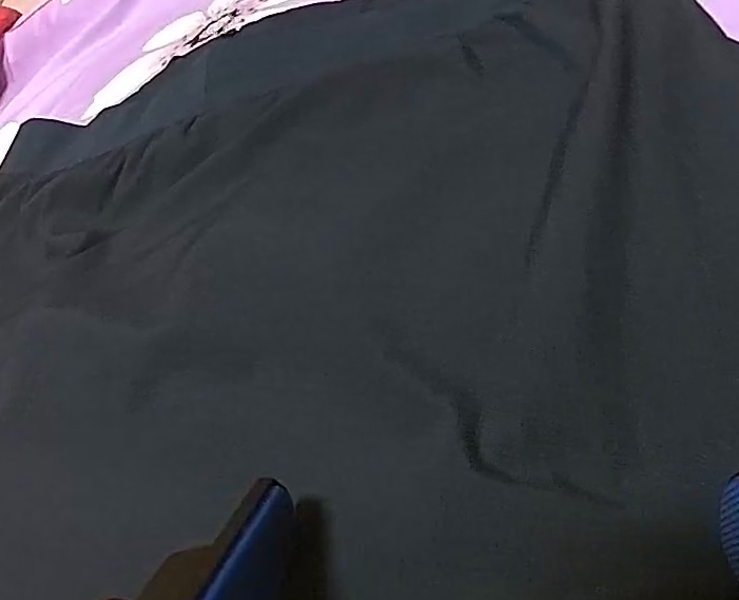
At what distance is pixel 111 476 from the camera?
167 millimetres

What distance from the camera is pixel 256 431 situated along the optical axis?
15.6 centimetres

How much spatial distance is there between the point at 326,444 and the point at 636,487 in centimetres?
6.8

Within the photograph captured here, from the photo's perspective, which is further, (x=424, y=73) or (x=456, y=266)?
(x=424, y=73)

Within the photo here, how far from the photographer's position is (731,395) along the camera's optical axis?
4.42 inches

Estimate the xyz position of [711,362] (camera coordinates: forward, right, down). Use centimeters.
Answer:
(11.8, 6.9, 1.3)

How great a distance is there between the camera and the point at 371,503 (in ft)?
0.425

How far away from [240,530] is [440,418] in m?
0.053

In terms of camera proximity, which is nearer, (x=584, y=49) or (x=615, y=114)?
(x=615, y=114)

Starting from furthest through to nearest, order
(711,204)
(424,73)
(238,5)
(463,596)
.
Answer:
(238,5) > (424,73) > (711,204) > (463,596)

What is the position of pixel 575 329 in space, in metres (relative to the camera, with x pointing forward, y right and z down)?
(0.136, 0.044, 0.006)

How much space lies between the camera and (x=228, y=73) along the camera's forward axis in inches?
13.16

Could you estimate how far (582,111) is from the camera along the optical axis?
17.9cm

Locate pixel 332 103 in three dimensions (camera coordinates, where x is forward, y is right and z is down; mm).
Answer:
(262, -17, -80)

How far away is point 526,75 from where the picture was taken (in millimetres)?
217

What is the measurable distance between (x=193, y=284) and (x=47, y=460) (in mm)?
75

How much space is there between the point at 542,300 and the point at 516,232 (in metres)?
0.026

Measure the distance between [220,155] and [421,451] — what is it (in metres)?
0.190

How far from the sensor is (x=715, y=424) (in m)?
0.110

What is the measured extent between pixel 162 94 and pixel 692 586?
1.200ft

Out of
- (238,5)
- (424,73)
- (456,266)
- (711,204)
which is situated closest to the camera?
(711,204)

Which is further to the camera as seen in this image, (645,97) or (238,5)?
(238,5)

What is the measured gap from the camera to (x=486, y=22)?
0.263 meters
